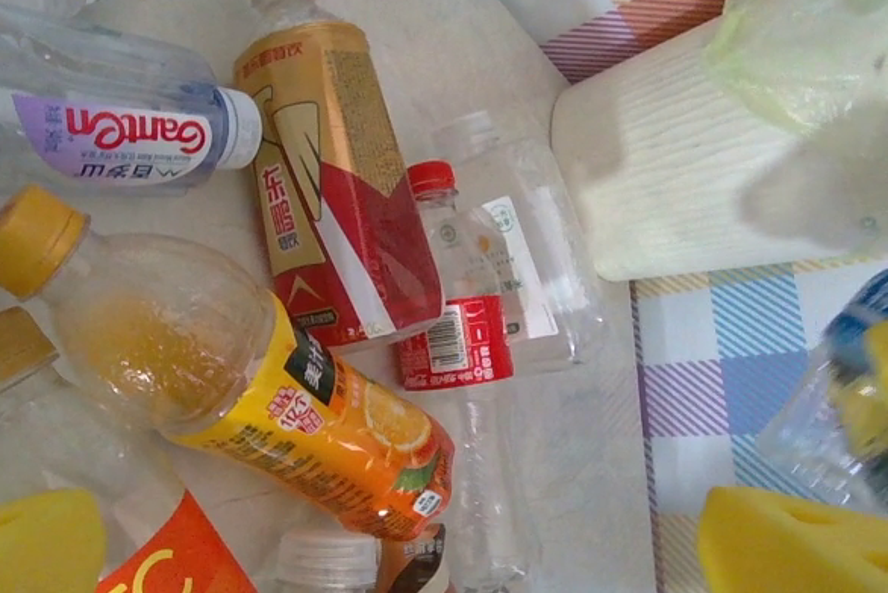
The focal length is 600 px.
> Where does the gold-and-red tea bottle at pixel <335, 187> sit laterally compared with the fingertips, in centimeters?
left by 2.5 centimeters
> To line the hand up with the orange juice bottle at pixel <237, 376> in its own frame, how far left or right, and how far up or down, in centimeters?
left by 5.2 centimeters and down by 3.7 centimeters
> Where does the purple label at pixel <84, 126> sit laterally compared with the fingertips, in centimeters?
left by 9.2 centimeters
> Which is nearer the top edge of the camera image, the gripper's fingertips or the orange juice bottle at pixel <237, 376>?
the orange juice bottle at pixel <237, 376>
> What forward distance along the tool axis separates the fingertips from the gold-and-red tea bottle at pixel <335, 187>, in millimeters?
175 millimeters
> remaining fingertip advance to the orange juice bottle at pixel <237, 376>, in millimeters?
95 millimeters
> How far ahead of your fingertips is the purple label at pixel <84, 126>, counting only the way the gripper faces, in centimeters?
11.1 centimeters
